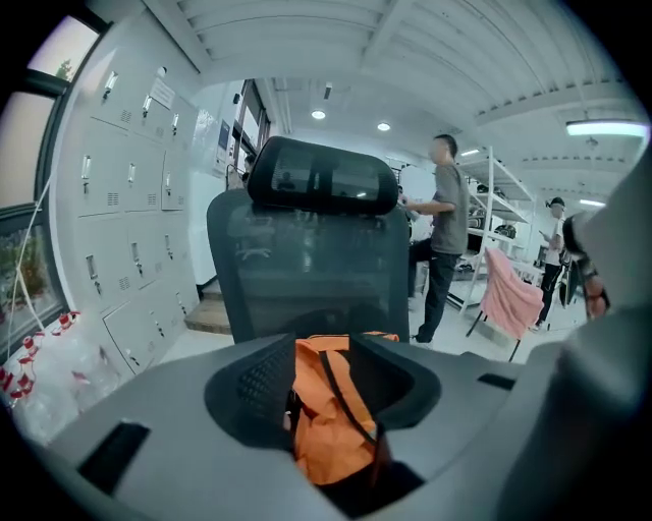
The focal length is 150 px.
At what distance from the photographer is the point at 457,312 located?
152.5 cm

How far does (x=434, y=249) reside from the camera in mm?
897

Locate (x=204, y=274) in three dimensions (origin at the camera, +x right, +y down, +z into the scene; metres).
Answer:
(-1.151, 0.129, 1.250)

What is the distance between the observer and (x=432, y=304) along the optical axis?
3.102 ft

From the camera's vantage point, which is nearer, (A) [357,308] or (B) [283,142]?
(B) [283,142]

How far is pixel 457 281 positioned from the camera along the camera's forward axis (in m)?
2.018

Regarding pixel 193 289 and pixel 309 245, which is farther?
pixel 193 289

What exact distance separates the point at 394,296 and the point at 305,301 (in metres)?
0.255

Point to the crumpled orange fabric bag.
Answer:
(328, 428)

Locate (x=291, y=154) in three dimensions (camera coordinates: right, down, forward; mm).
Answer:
(-70, -228, 286)

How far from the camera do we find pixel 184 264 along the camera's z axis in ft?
3.413

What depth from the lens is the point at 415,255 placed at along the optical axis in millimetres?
1156

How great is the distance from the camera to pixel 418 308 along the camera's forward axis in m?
1.681

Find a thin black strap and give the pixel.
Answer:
(342,400)

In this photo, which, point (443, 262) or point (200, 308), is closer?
point (443, 262)

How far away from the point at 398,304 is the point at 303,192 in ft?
1.280

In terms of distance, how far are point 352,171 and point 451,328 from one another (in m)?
1.855

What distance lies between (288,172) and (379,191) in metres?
0.220

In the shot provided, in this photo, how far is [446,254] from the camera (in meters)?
0.840
